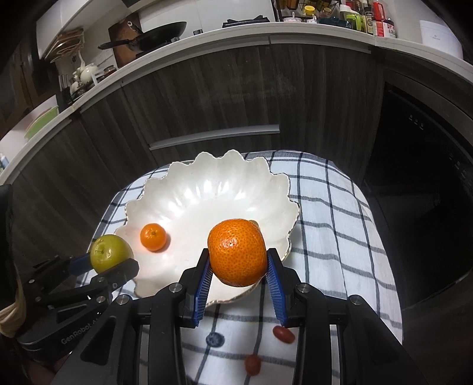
In image terms, the vertical direction the large orange at column 238, row 251 must move to reach the blueberry is down.
versus the blueberry, the large orange at column 238, row 251 in camera depth: closer
In this photo, the way the apple must go, left or right, to reach the large orange at column 238, row 251 is right.
In this photo, the way the apple must go, left or right, to reach the blueberry is right.
Considering only the image's vertical axis, the way the blueberry lies from the apple is down.
